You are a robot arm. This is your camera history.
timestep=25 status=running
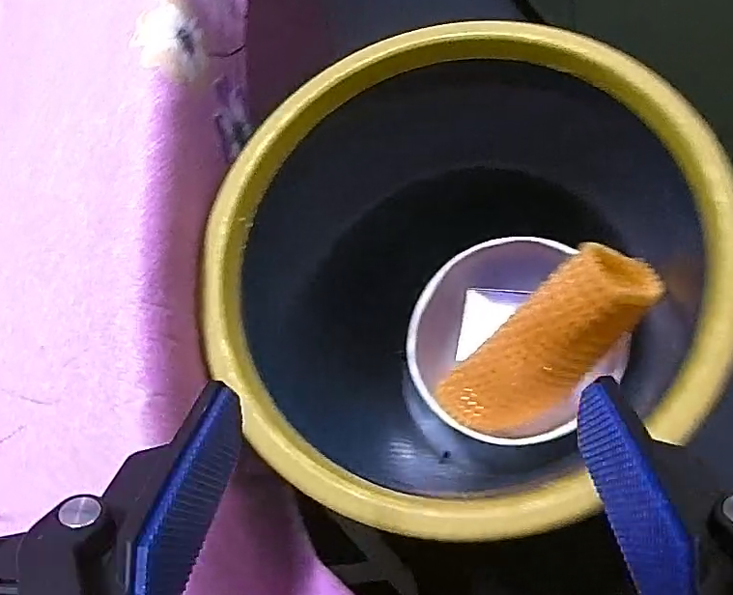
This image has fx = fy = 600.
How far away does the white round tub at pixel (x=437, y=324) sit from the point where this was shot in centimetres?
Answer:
37.3 centimetres.
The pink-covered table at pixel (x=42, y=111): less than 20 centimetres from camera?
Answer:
Nope.
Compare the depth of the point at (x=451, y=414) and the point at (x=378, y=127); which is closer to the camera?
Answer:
The point at (x=378, y=127).
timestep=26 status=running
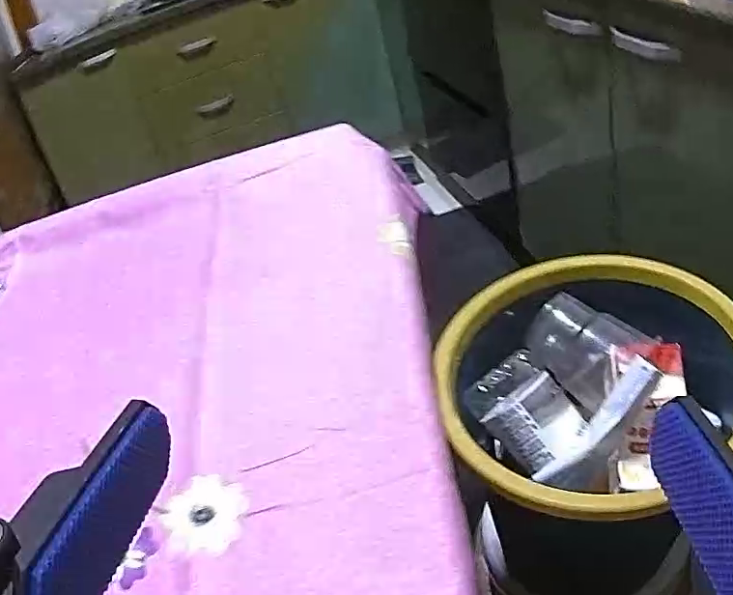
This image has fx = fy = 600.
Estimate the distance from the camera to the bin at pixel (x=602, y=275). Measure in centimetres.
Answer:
44.9 centimetres.
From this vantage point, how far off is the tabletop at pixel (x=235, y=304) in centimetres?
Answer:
44.2 centimetres.
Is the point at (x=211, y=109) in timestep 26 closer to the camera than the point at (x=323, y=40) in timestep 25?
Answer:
Nope.
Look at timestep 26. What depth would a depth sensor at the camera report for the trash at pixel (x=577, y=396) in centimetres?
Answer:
39.7 centimetres.
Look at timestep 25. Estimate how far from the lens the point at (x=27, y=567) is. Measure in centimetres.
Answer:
6.4 centimetres.
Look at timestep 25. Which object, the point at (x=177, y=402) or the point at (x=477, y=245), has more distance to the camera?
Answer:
The point at (x=477, y=245).
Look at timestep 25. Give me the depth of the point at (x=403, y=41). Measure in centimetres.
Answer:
27.1 centimetres.
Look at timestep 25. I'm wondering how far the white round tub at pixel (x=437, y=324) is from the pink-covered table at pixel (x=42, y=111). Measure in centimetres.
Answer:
26.8 centimetres.
